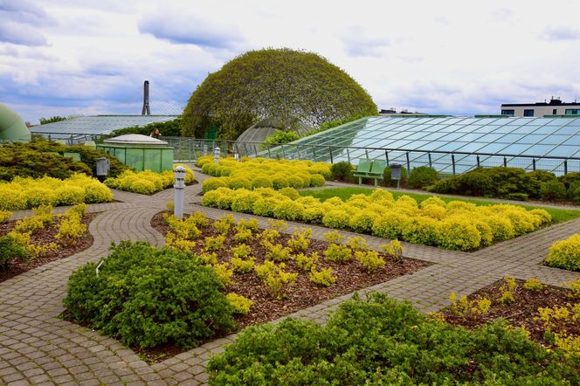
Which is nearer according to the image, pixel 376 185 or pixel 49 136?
pixel 376 185

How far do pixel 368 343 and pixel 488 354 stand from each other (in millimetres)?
904

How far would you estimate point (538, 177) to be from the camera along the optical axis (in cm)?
1598

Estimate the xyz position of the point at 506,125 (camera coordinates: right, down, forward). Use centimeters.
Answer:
(1085, -340, 2506)

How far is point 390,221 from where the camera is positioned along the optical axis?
30.7 ft

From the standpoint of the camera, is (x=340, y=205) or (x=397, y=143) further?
(x=397, y=143)

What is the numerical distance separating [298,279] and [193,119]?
1570 inches

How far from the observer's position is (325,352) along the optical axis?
3658 millimetres

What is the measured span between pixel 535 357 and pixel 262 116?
129 feet

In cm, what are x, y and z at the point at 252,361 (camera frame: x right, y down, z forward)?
(-25, 115, 341)

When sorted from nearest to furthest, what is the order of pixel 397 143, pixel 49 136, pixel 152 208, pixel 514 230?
1. pixel 514 230
2. pixel 152 208
3. pixel 397 143
4. pixel 49 136

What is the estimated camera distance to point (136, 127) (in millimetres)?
47031

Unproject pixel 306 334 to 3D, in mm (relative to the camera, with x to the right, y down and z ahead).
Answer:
(123, 1077, 3811)

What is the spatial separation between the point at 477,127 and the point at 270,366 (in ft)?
81.7

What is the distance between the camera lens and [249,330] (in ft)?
12.4

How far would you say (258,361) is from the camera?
340 cm

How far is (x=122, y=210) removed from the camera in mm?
11180

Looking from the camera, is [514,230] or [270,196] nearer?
[514,230]

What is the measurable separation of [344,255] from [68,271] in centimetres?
377

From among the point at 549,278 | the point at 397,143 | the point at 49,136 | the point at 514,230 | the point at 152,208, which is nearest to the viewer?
the point at 549,278

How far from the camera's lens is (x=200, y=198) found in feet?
45.3

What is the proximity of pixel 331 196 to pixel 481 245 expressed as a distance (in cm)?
601

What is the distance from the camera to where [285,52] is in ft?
142
